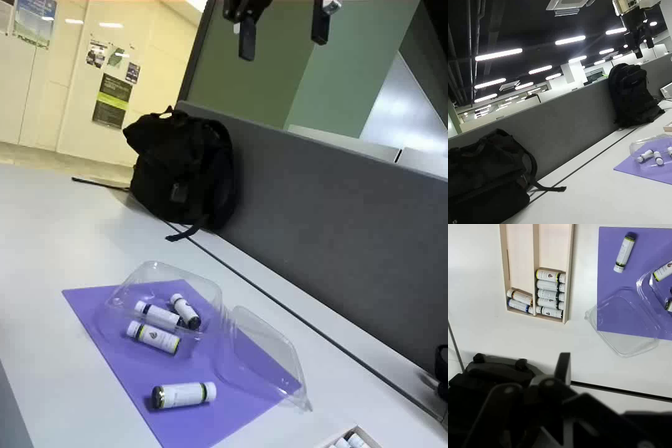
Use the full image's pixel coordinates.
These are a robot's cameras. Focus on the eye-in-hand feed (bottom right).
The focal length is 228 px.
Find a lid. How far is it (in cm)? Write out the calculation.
Pixel: (626, 323)
Edges: (606, 298), (642, 352)
Size in pixels = √((642 − 606)² + (352 − 298)²) = 65 px
Actual size ≈ 18.2 cm
Distance from the camera = focal length × actual size / size in pixels = 228 × 18.2 / 65 = 63.8 cm
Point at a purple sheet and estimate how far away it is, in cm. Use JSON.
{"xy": [609, 289], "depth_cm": 57.2}
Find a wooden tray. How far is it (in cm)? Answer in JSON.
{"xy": [550, 247], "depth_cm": 55.6}
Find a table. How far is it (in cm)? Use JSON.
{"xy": [483, 331], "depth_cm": 73.9}
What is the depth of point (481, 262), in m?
0.621
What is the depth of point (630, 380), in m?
0.696
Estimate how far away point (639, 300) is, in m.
0.568
